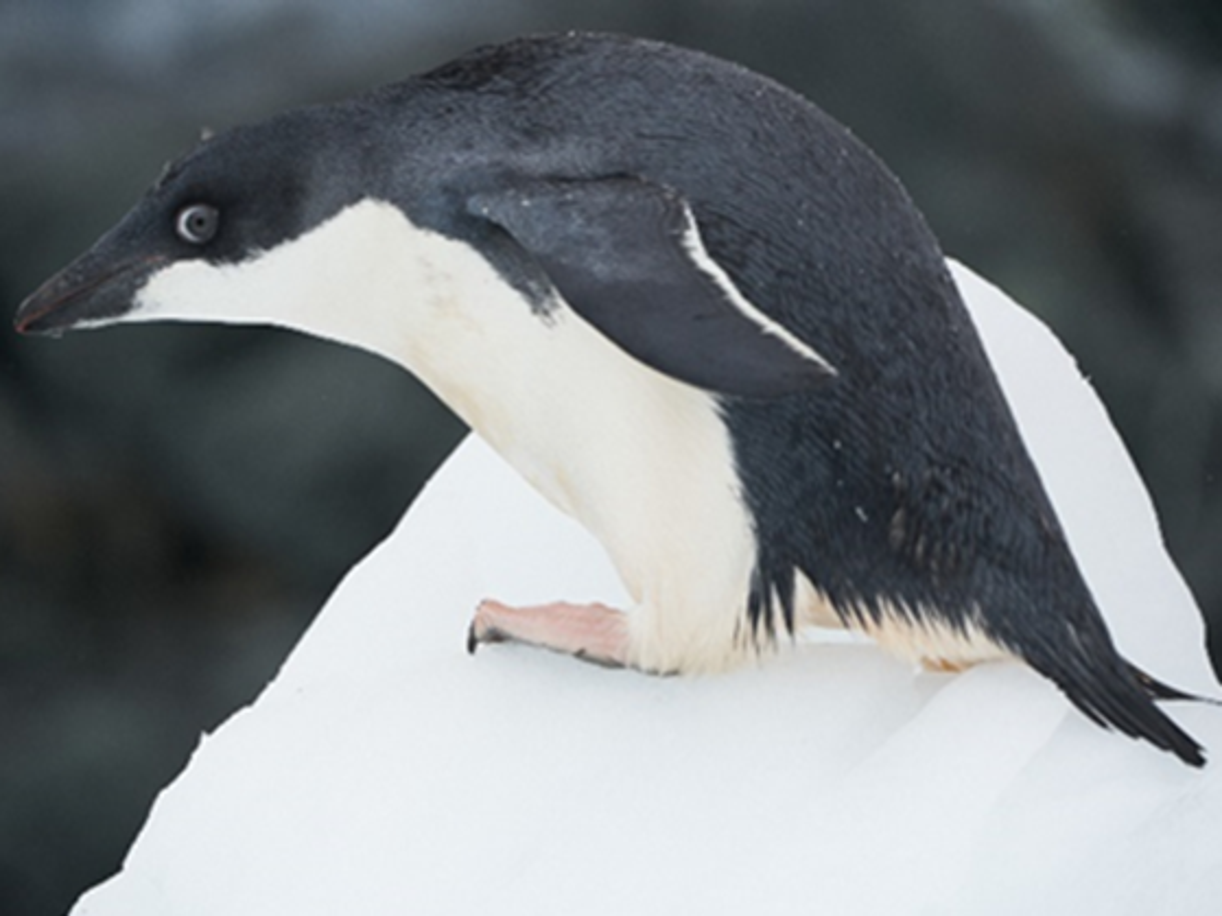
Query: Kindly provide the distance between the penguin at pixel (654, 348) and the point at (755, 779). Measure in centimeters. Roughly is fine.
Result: Approximately 26 cm
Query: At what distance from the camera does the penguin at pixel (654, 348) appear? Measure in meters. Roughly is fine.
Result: Approximately 1.30 m
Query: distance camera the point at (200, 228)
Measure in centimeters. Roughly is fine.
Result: Approximately 141 cm
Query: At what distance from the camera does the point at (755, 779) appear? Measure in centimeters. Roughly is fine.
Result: Approximately 146 cm
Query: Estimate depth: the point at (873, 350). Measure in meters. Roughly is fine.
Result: Approximately 1.39 m
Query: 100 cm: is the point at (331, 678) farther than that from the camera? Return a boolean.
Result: True
